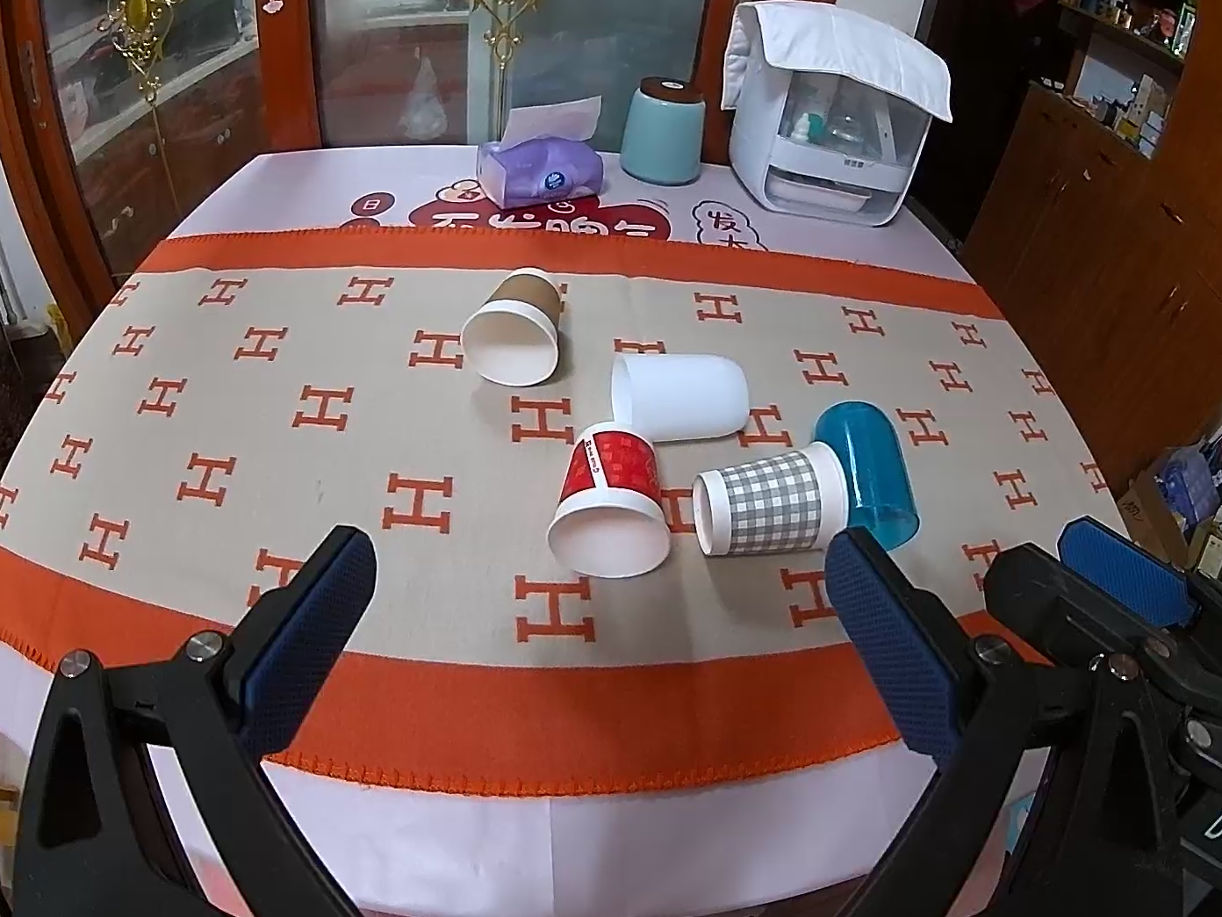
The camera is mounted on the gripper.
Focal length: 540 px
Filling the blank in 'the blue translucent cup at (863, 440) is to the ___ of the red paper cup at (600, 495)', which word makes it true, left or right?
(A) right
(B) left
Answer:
(A)
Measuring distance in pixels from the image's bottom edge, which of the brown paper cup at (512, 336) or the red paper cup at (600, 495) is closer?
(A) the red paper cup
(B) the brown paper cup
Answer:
(A)
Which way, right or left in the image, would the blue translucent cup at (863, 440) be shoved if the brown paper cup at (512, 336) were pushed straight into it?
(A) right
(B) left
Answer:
(A)
